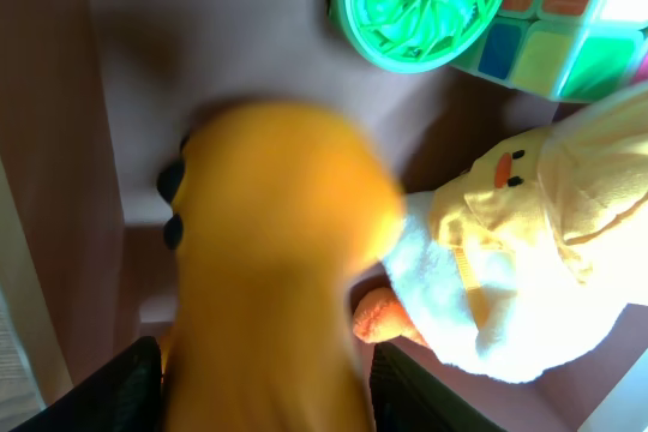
Prompt: whats the distance gripper tips -> the orange rubbery toy located at 279,187
Answer in m.
Response: 0.042 m

